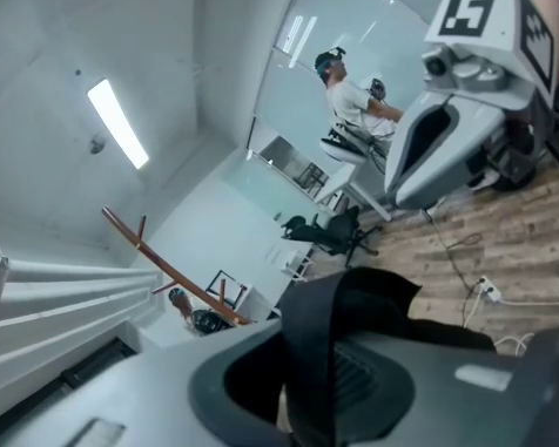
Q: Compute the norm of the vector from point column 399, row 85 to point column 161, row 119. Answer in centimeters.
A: 320.8 centimeters
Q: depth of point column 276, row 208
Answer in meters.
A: 3.441 meters
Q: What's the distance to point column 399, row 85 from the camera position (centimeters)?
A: 126.7 centimeters
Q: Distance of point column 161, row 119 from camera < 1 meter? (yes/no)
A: no
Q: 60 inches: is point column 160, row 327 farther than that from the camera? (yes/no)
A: yes
